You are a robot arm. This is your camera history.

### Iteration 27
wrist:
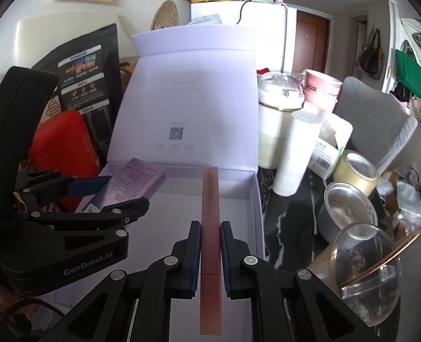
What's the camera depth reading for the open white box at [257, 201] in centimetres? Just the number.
19.4
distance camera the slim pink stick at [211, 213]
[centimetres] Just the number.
12.2
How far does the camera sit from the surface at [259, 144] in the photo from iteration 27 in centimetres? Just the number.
27.6
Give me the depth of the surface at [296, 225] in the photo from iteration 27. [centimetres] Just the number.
22.5

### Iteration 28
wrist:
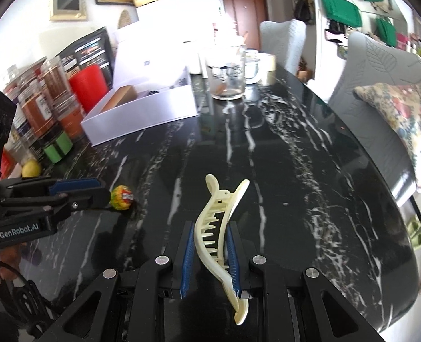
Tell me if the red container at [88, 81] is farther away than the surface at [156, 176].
yes
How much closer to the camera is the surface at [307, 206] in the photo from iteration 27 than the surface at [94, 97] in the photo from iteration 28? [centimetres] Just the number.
11.2

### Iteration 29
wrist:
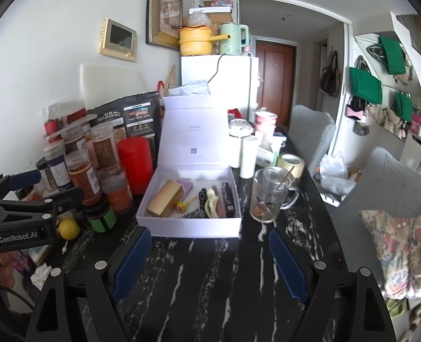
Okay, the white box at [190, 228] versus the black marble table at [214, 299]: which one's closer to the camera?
black marble table
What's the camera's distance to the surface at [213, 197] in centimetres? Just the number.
41.9
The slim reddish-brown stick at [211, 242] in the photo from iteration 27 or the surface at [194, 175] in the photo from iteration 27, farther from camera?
surface at [194, 175] in the photo from iteration 27
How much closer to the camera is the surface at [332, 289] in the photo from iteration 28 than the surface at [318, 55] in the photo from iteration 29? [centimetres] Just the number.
213.2
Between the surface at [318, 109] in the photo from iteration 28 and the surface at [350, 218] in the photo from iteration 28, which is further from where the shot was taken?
surface at [318, 109] in the photo from iteration 28
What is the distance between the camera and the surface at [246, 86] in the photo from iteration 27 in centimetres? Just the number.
24.3
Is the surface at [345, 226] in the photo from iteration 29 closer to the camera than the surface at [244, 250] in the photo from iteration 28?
no
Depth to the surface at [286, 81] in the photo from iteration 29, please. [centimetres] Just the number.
329.7
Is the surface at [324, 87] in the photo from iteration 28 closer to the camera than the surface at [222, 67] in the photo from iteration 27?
no
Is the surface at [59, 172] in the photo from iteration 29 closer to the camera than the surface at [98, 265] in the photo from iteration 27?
no
